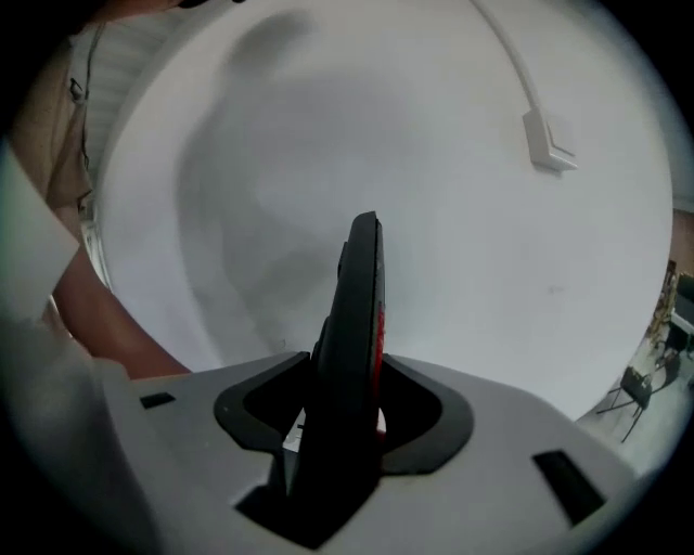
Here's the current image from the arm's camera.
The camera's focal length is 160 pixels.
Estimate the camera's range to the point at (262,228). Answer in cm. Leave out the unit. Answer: 25.7
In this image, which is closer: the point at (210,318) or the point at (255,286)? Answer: point at (255,286)
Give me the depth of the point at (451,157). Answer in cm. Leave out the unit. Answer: 17.7
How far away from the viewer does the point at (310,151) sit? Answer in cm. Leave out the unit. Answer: 20.6
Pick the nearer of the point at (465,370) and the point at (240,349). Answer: point at (465,370)
